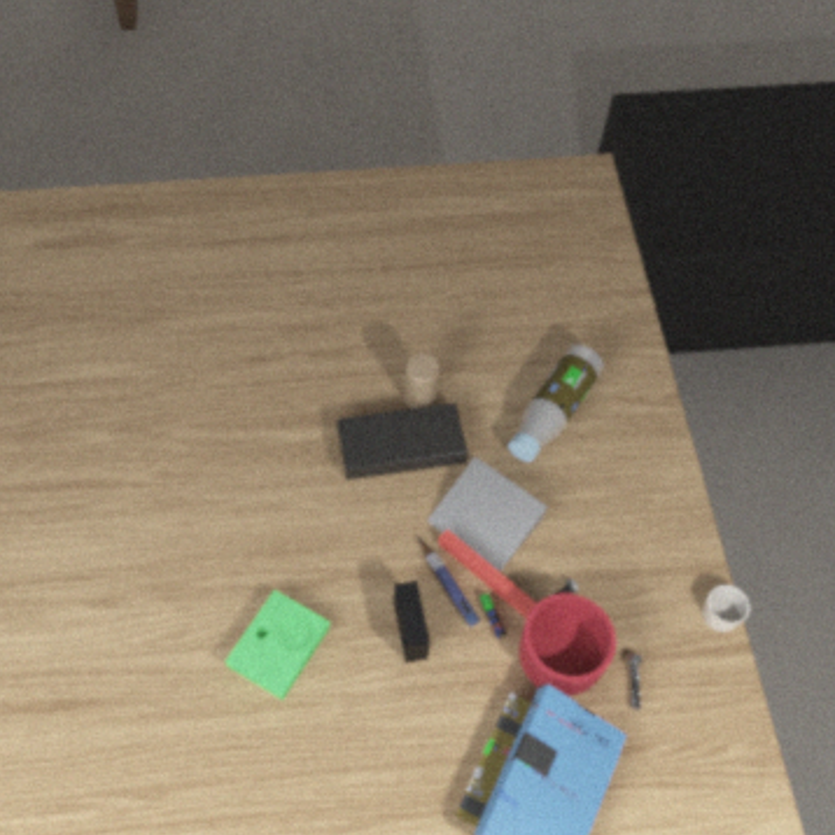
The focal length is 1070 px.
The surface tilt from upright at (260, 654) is 90 degrees.
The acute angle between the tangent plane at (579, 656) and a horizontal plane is 0 degrees.
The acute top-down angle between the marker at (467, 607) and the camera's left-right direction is 59 degrees.
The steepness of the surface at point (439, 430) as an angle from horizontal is 0 degrees.
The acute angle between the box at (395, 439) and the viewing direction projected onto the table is 75 degrees.
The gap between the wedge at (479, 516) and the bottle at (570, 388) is 36 mm.
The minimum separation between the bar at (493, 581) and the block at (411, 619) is 60 mm.
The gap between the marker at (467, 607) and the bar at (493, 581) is 10 mm.
